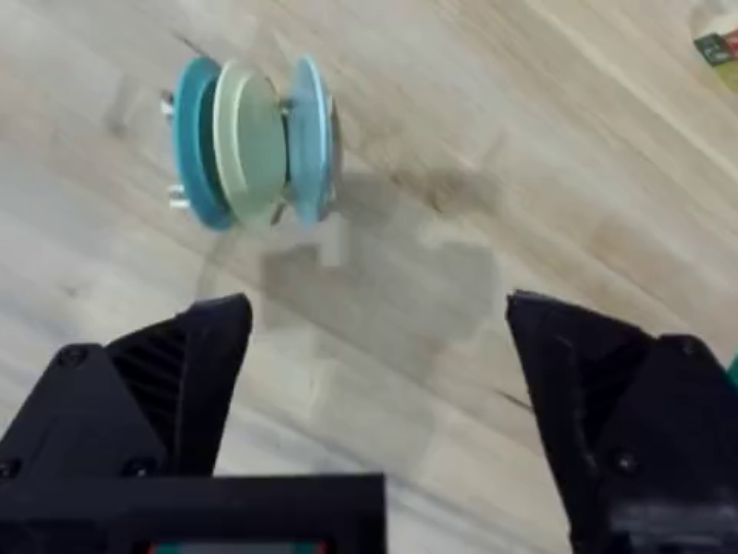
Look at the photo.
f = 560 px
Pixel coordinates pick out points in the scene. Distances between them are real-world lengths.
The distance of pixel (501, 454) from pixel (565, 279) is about 17.2 centimeters.
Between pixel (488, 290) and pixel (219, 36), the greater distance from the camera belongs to pixel (488, 290).
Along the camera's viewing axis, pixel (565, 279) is 50.4 centimeters out.
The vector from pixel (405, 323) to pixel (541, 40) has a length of 26.4 centimeters.
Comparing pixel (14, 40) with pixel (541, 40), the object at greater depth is pixel (541, 40).
